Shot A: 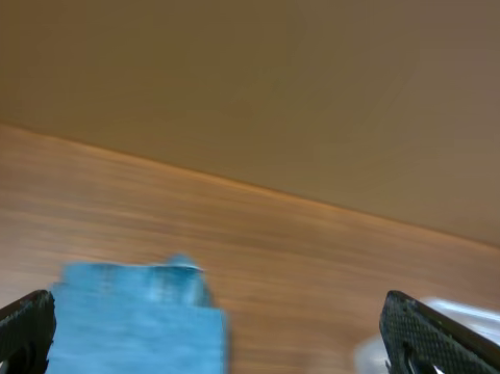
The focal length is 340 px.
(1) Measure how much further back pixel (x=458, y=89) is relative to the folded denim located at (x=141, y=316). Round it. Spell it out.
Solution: Five centimetres.
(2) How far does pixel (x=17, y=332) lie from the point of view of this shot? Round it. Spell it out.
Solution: Seven centimetres.
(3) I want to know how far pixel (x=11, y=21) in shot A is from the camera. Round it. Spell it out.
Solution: Thirty-two centimetres.
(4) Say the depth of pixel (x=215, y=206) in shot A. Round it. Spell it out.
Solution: Forty-seven centimetres.
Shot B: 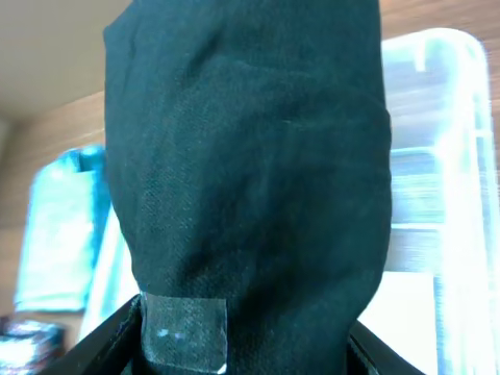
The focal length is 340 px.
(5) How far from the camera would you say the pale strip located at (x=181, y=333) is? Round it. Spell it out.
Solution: Seven centimetres.
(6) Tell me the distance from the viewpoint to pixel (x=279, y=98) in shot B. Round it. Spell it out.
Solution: Seven centimetres.
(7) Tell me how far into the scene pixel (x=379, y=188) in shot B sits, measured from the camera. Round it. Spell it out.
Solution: Eight centimetres.
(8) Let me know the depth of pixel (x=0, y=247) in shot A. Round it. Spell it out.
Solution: Thirty-five centimetres.
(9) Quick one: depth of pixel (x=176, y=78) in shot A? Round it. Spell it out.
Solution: Thirty-seven centimetres.
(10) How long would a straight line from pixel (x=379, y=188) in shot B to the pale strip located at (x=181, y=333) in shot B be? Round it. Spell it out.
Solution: Five centimetres.
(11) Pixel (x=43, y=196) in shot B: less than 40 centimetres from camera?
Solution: Nope.
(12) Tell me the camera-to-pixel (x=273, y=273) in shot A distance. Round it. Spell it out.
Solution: Forty-five centimetres.
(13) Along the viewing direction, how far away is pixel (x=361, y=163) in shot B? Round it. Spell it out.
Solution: Eight centimetres.
